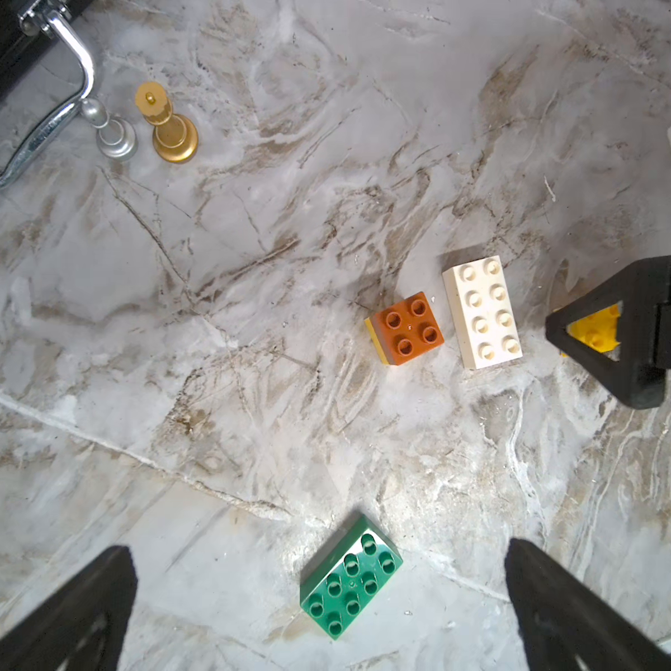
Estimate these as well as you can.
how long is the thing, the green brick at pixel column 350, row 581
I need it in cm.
Maybe 6.6 cm.
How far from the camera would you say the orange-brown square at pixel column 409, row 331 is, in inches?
I'd say 8.7 in.
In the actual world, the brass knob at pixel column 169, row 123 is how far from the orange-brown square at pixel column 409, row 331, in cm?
Around 18.9 cm, point to point.
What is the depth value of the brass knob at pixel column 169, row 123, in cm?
It's about 23.2 cm away.
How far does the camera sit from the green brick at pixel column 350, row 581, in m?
Somewhere near 0.238 m.
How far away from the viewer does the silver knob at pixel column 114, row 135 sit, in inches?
Around 9.4 in.
